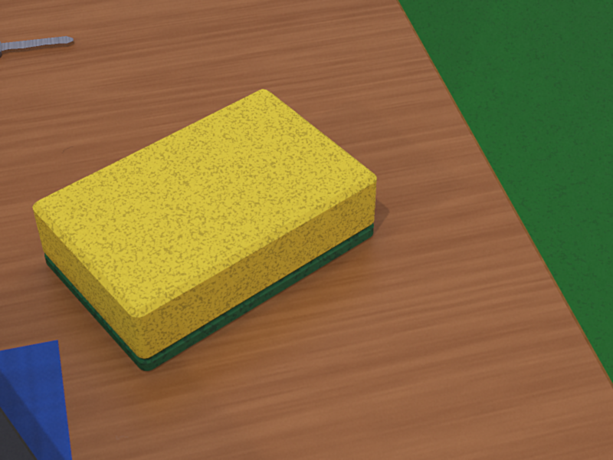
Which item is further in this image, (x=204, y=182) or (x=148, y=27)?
(x=148, y=27)

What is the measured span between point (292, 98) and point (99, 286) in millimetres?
149

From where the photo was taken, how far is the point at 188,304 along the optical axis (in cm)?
37.0

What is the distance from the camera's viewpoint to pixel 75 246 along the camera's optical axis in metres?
0.377

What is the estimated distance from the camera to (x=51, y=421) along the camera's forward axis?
0.363 meters

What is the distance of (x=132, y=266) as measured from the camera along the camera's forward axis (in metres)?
0.370

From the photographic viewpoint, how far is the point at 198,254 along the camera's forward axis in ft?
1.226

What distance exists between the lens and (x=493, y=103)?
1.598 meters

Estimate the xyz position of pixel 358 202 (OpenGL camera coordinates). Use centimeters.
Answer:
(1.9, 1.0, -40.2)

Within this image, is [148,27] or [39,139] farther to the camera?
[148,27]

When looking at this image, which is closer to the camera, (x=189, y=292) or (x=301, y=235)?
(x=189, y=292)

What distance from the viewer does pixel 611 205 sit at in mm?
1450

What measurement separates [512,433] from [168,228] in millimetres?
134

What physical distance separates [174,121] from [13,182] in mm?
72

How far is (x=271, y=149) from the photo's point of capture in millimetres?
411

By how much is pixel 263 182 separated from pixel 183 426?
3.63 inches

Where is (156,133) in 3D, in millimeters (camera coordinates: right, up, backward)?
(-63, 41, -466)

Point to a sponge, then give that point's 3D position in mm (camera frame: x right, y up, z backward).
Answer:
(205,225), at (-35, 2, -383)
